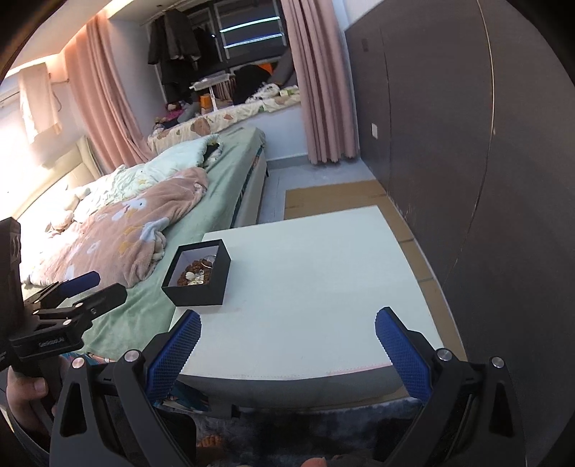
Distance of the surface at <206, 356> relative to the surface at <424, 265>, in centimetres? It comes to 94.0 centimetres.
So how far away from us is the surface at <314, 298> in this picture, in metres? The depth is 0.356 metres.
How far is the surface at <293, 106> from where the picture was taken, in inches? 61.9 inches or so.
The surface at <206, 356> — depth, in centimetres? Close to 30.2 centimetres.
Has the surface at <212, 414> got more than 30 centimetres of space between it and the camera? yep
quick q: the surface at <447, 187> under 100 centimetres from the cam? yep
